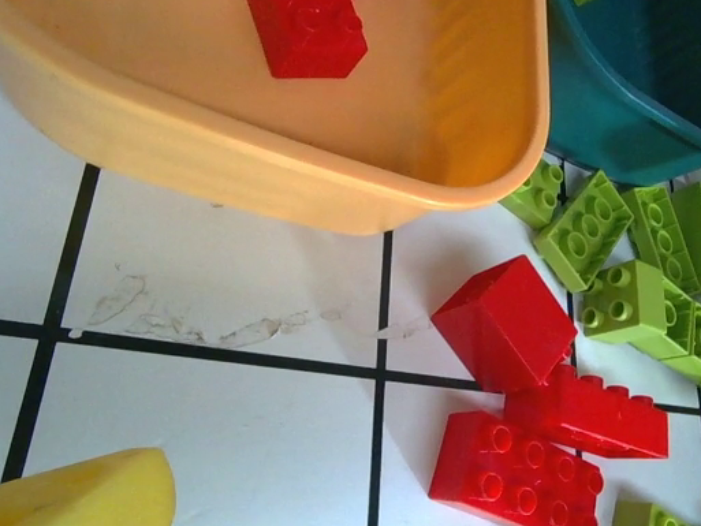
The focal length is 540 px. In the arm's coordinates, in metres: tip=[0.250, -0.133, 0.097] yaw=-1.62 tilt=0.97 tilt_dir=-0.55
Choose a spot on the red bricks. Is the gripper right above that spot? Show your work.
Red bricks: at (519, 472)
Going straight down, the gripper lands at: (266, 472)
Error right in the picture ≈ 0.084 m
Error up in the picture ≈ 0.000 m
Picture right, in the arm's axes = (cos(yaw), sin(yaw)) = (cos(-1.62), sin(-1.62)) = (-0.049, -0.999)
Picture up, in the arm's axes = (-sin(yaw), cos(yaw)) = (0.999, -0.049)
Move = error right × picture right + error up × picture up = 0.084 × (-0.049, -0.999) + 0.000 × (0.999, -0.049) = (-0.004, -0.084) m
Target = tip + move = (0.250, -0.133) + (-0.004, -0.084) = (0.246, -0.217) m
Distance to move = √((-0.004)² + (-0.084)²) = 0.084 m
Lined up (within 0.02 m)? 0.084 ≥ 0.02, so no
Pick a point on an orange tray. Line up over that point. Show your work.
Orange tray: at (446, 153)
Going straight down, the gripper lands at: (266, 472)
Error right in the picture ≈ 0.050 m
Error up in the picture ≈ 0.117 m
Picture right, in the arm's axes = (cos(yaw), sin(yaw)) = (cos(-1.62), sin(-1.62)) = (-0.049, -0.999)
Picture up, in the arm's axes = (-sin(yaw), cos(yaw)) = (0.999, -0.049)
Move = error right × picture right + error up × picture up = 0.050 × (-0.049, -0.999) + 0.117 × (0.999, -0.049) = (0.114, -0.056) m
Target = tip + move = (0.250, -0.133) + (0.114, -0.056) = (0.364, -0.189) m
Distance to move = √(0.114² + (-0.056)²) = 0.127 m
Lined up before the move (within 0.02 m)? 0.127 ≥ 0.02, so no
